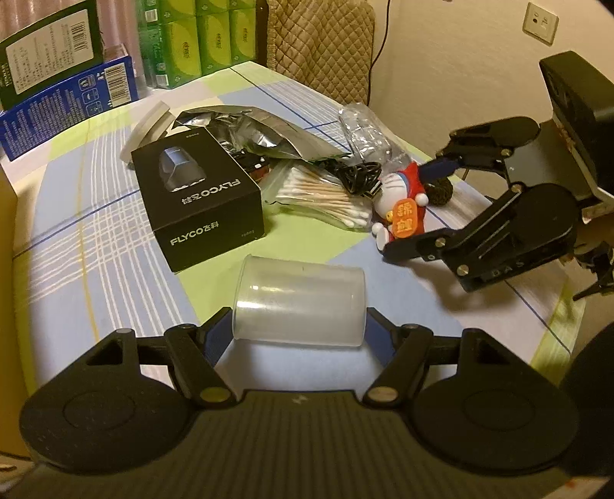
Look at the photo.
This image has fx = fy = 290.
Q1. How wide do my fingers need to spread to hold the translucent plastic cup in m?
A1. 0.046

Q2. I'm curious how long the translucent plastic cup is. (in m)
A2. 0.070

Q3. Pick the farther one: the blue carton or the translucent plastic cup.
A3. blue carton

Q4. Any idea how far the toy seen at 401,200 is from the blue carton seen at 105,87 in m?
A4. 0.483

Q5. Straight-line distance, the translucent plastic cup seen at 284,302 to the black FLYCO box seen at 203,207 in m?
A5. 0.084

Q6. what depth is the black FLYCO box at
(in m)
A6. 0.180

